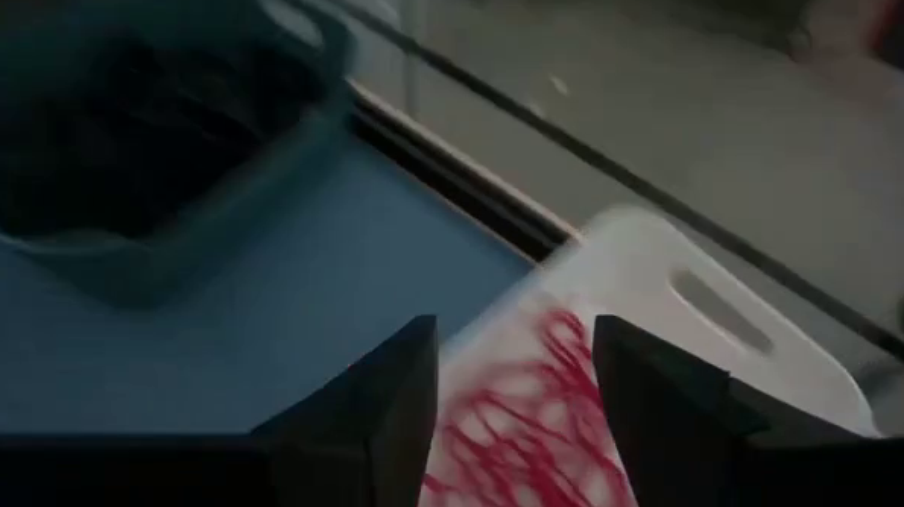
**Question:** Toward which side edge of the image should the teal-blue plastic basket seen at <167, 257> be moved to line up with the gripper?
**Answer:** right

**Question:** In the photo, does the teal-blue plastic basket seen at <167, 257> lie right or left of the white rectangular plastic basket seen at <745, 318>?
**Answer:** left

**Question:** Does a forward move of 5 cm leave the gripper's fingertips short of the white rectangular plastic basket seen at <745, 318>?
**Answer:** yes

